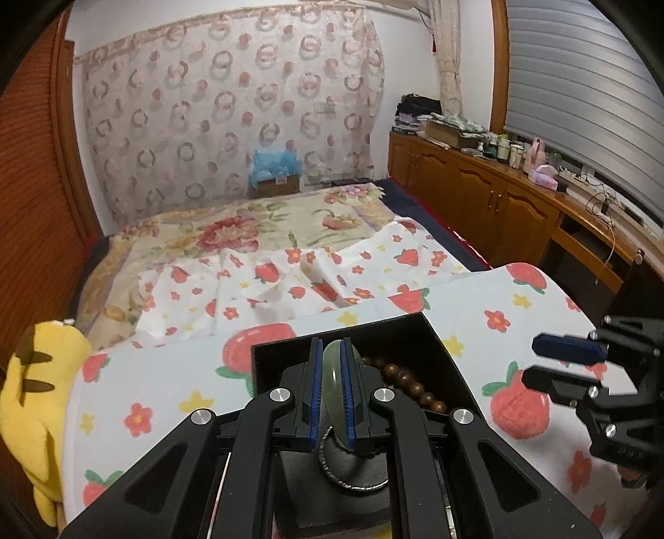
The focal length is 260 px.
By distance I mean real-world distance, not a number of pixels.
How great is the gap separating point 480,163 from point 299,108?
4.264 feet

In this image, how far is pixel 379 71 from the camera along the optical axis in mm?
1472

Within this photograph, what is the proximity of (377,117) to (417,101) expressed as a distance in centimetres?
37.0

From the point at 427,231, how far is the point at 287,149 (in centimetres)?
134.6

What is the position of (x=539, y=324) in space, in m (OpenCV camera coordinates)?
(0.260, 0.053, 0.238)

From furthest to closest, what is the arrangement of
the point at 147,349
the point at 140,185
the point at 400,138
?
the point at 400,138 > the point at 140,185 > the point at 147,349

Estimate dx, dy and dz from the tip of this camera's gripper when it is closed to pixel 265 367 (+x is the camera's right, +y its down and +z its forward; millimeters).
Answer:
(-46, 25, 37)

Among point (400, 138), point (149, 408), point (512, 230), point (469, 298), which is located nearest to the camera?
point (149, 408)

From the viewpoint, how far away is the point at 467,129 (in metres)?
1.198

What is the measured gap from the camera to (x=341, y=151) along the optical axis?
182.7 centimetres

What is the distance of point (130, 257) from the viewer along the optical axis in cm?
76.4

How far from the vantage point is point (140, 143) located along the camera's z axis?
1.231 m

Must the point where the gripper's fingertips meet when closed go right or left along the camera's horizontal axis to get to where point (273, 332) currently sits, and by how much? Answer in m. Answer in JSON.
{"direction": "left", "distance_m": 0.056}

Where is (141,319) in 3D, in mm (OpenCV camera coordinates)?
(-481, 93, 510)

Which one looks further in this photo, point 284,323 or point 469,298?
point 469,298

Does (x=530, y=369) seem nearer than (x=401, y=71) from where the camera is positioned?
Yes

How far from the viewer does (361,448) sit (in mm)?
66

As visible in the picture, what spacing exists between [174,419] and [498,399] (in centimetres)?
28.6

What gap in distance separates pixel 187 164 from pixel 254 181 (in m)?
0.538

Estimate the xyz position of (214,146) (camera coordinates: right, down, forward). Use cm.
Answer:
(-83.9, -97.3, 150.7)

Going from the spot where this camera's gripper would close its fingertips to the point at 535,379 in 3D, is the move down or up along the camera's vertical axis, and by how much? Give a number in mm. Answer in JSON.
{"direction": "down", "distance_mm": 22}

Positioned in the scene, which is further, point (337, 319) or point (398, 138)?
point (398, 138)

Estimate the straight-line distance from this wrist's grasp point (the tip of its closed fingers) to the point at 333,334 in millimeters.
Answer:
44

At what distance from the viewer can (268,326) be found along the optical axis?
24.7cm

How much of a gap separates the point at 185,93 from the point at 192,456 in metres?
1.987

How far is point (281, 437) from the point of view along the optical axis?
6.7cm

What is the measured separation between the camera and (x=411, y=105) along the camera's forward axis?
1.581m
